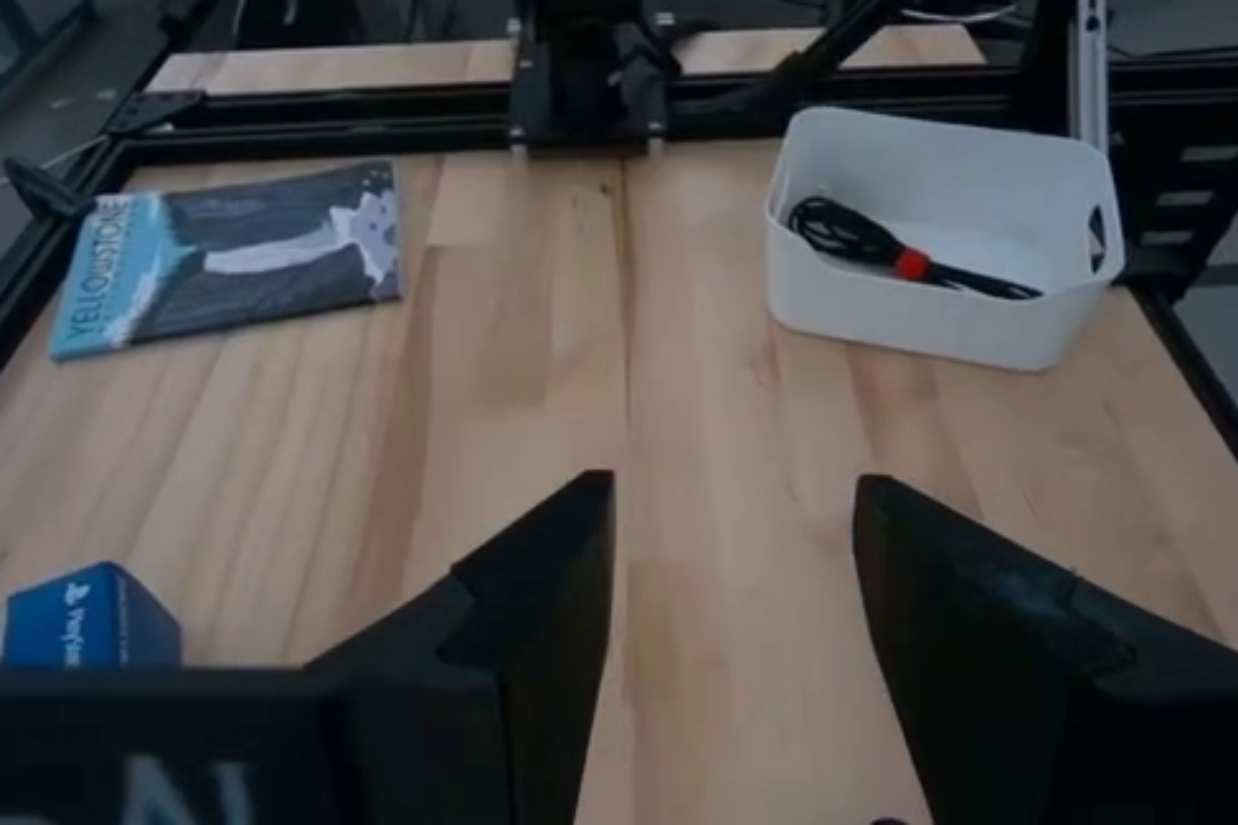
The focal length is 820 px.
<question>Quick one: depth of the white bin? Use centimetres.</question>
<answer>~54.9 cm</answer>
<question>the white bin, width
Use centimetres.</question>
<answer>~21.1 cm</answer>
